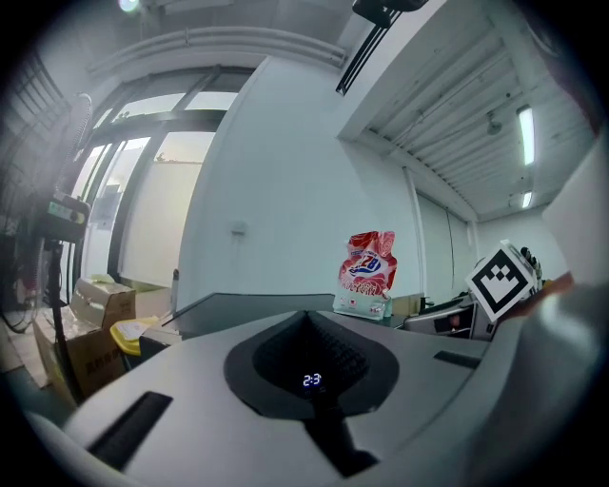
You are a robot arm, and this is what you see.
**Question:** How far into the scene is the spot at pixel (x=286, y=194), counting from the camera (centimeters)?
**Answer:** 109.7

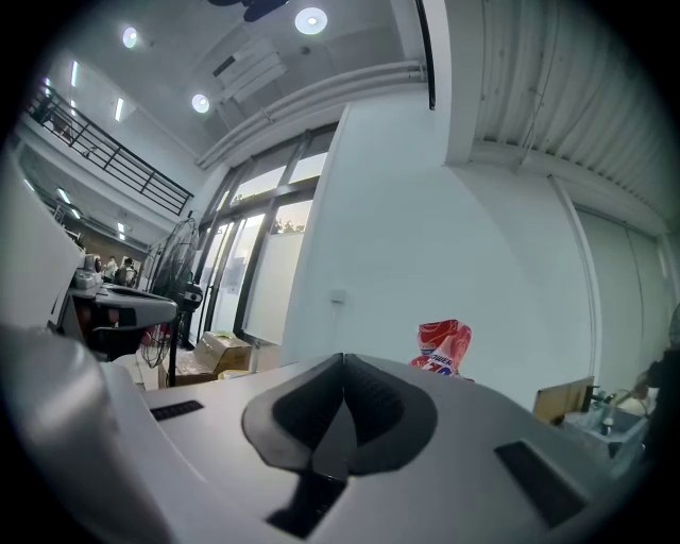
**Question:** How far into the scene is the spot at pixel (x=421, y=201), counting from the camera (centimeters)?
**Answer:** 107.7

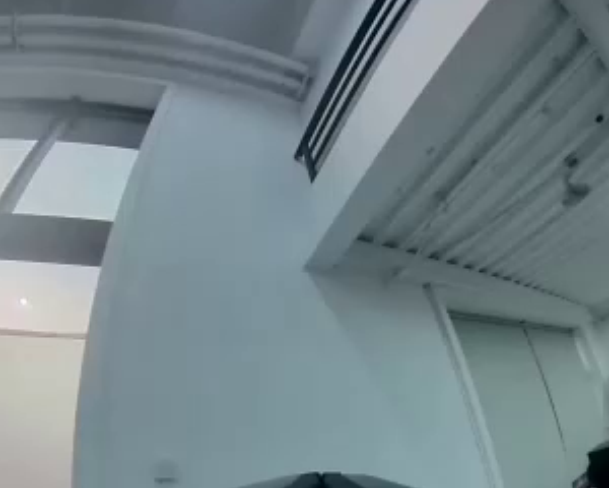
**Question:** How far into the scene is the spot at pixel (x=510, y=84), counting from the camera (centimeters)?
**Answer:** 153.3

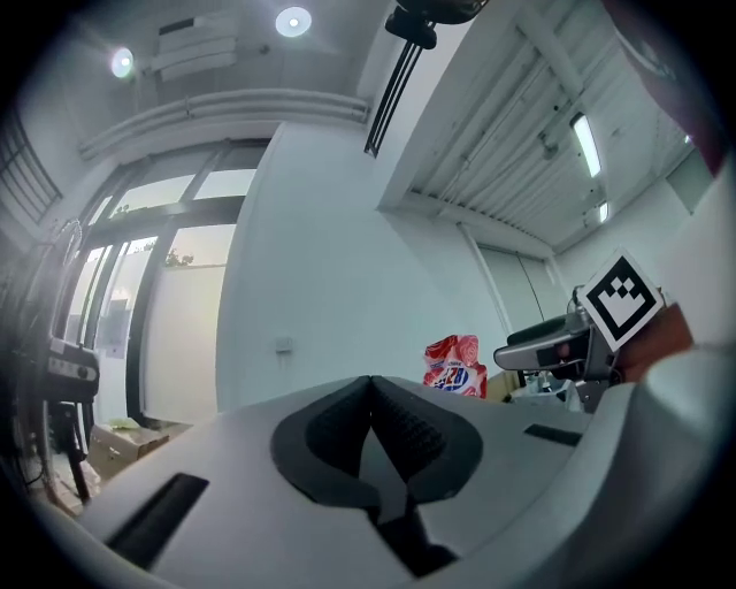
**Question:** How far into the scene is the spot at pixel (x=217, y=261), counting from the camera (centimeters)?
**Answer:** 124.7

